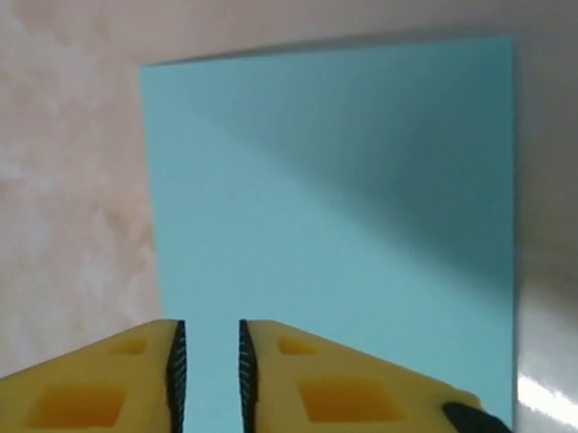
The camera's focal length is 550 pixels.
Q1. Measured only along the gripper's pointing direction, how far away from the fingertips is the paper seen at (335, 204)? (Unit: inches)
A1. 1.4 inches from the fingertips.

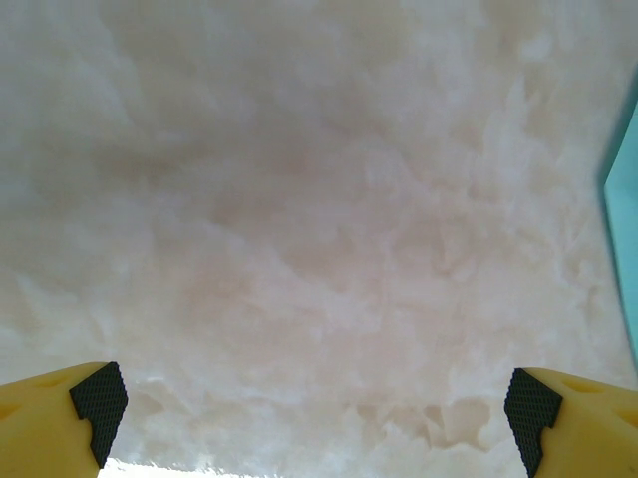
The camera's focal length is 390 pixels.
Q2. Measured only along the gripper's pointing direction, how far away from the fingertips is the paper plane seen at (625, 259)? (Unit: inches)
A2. 5.3 inches from the fingertips.

